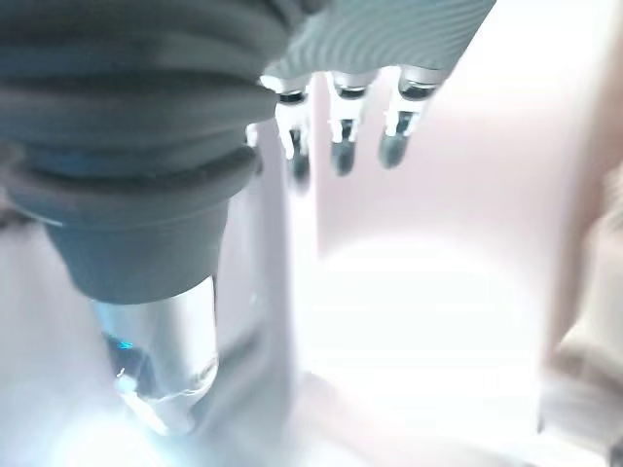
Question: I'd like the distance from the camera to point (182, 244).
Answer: 6.7 centimeters

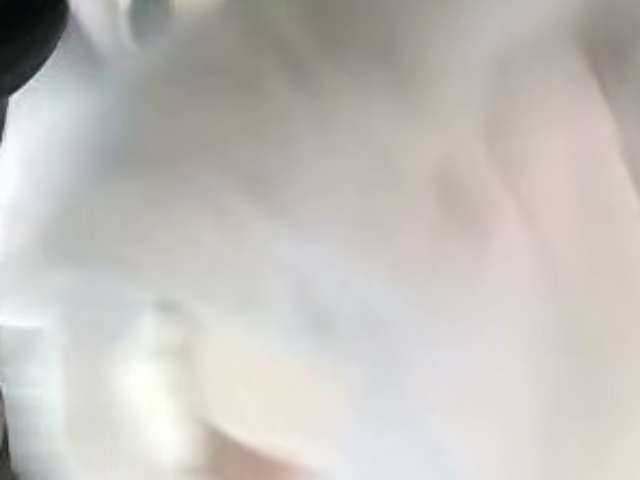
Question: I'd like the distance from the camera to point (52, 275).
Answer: 12.8 centimeters

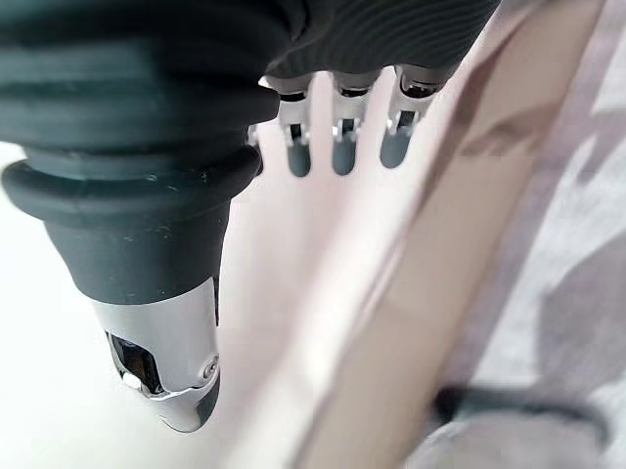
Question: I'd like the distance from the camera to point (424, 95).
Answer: 13.8 centimeters

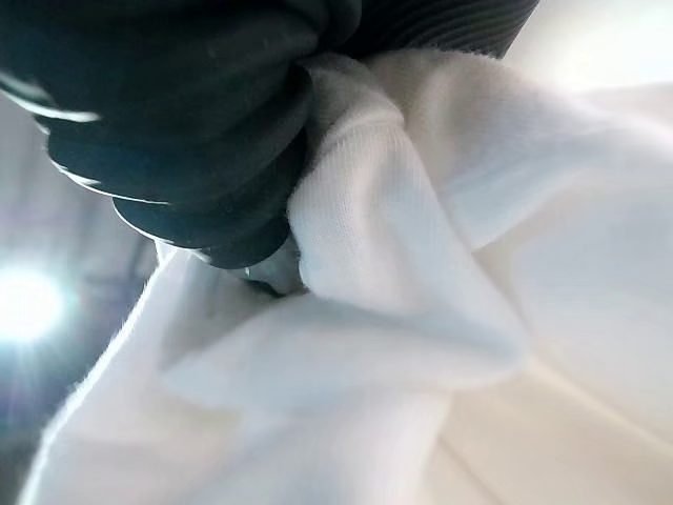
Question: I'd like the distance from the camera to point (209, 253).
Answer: 7.0 centimeters

